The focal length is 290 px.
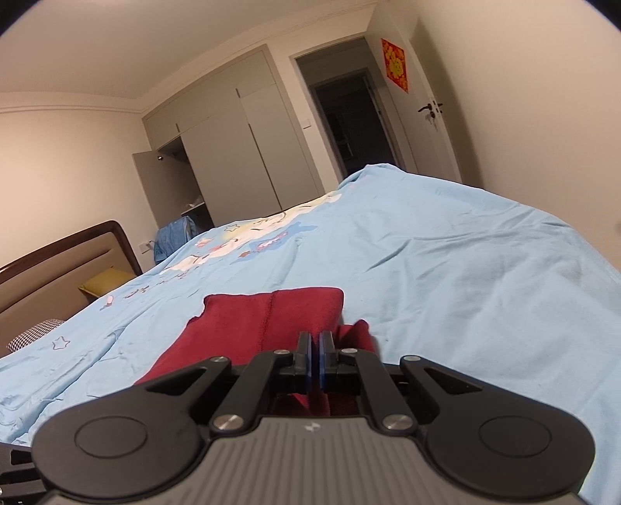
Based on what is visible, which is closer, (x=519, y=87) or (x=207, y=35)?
(x=519, y=87)

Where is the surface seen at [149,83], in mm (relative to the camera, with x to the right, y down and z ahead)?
(-2070, -2324, 2591)

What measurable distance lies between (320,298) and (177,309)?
1.645 feet

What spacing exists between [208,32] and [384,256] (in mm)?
3283

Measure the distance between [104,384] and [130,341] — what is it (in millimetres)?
168

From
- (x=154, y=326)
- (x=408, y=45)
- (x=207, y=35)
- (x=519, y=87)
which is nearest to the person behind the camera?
(x=154, y=326)

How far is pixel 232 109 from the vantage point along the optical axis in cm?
277.9

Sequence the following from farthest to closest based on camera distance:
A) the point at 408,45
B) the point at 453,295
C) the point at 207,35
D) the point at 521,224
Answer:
1. the point at 207,35
2. the point at 408,45
3. the point at 521,224
4. the point at 453,295

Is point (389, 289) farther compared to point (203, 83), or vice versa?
point (203, 83)

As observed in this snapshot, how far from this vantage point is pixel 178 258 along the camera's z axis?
5.118 feet

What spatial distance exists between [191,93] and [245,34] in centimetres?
96.8

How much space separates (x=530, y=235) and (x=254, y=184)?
9.992 ft

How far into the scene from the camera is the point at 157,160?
3125 mm

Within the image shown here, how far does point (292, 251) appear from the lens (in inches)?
25.91

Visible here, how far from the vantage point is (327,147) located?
2.81 m

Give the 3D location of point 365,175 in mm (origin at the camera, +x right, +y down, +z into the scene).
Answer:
(262, -497, 1438)

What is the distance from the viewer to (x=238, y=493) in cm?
4.1

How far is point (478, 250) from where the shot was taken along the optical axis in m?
0.30

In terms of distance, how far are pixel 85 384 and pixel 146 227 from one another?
2.92 m

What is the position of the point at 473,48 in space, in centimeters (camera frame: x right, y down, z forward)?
(107.4, -150.1, 129.4)

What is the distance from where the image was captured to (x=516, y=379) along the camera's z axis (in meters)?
0.14

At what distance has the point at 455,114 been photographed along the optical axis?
2100 mm
